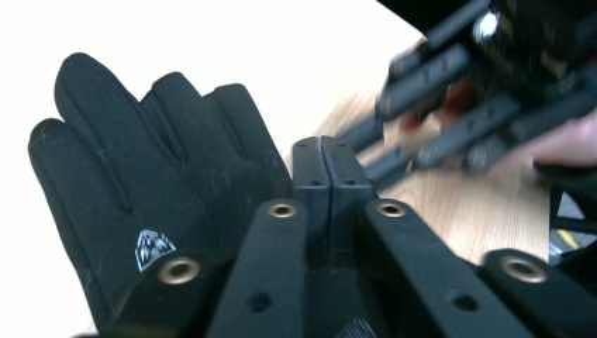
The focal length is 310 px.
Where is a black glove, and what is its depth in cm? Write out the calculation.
Pixel: (161, 168)
Opposite edges: (52, 210), (256, 111)
Span in pixels = sqrt((256 - 52)^2 + (210 - 111)^2) = 227 px
True span ≈ 12.1 cm
Distance = focal length * true span / span in pixels = 310 * 12.1 / 227 = 16.5 cm
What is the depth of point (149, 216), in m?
0.151
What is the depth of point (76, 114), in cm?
16.5
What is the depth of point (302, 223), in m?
0.072
